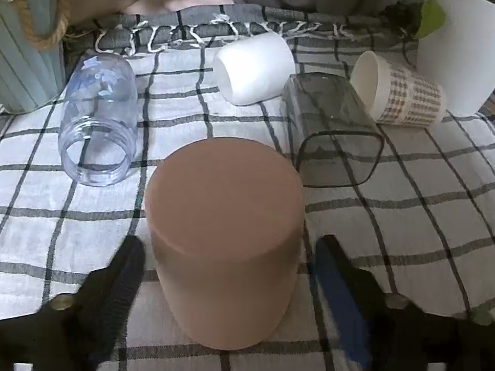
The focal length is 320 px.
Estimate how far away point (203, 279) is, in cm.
9.9
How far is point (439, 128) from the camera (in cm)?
30.0
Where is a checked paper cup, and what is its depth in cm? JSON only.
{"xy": [399, 91], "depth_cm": 25.8}
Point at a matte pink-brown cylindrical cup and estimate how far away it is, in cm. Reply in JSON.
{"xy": [226, 242], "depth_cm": 9.5}
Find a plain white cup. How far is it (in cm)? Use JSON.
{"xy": [255, 68], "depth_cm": 28.5}
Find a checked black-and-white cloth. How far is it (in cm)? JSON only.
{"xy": [437, 222], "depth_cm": 21.5}
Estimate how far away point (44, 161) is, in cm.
26.6
